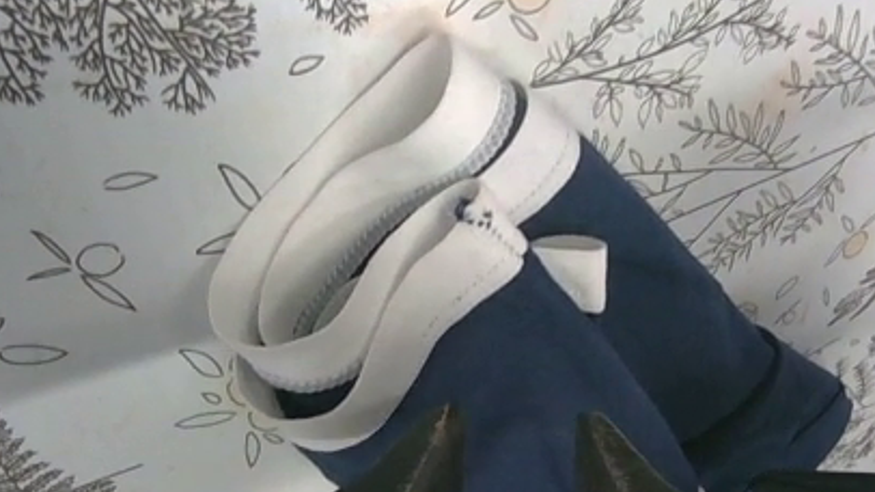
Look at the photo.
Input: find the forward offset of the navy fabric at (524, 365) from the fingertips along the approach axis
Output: roughly 18 mm
